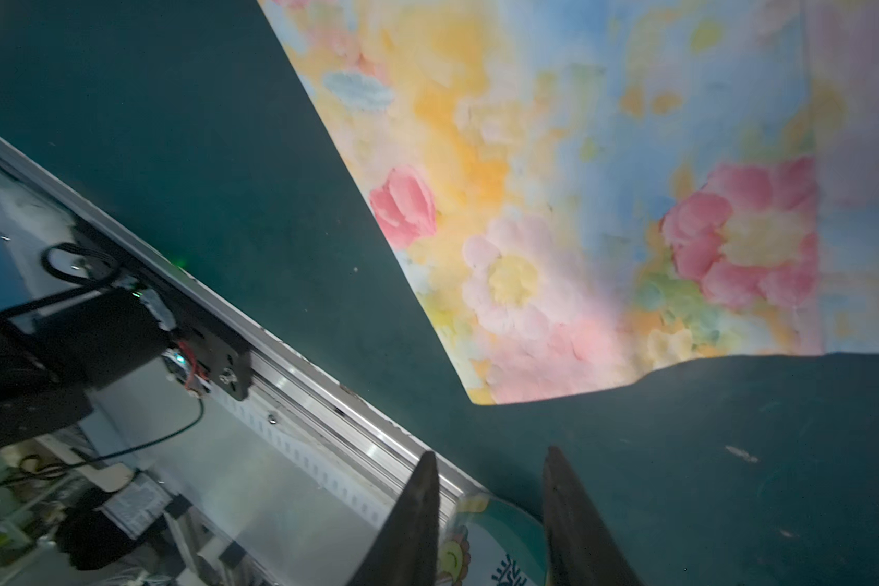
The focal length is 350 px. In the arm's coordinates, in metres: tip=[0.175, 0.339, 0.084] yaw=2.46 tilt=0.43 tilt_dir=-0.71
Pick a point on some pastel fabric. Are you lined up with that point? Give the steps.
Pastel fabric: at (661, 173)
Going straight down, the gripper lands at: (546, 329)
Offset right in the image ≈ 0.032 m
Offset up in the image ≈ 0.063 m
Image right, in the arm's axes = (cos(yaw), sin(yaw)) = (cos(2.46), sin(2.46)) = (-0.777, 0.630)
Image up, in the arm's axes = (-sin(yaw), cos(yaw)) = (-0.630, -0.777)
Move = offset right * image right + offset up * image up = 0.032 * (-0.777, 0.630) + 0.063 * (-0.630, -0.777) = (-0.065, -0.029) m
Goal = tip + move = (0.175, 0.339) + (-0.065, -0.029) = (0.110, 0.310) m
Distance to move = sqrt((-0.065)^2 + (-0.029)^2) = 0.071 m
Lined up (within 0.02 m)? 0.071 >= 0.02, so no
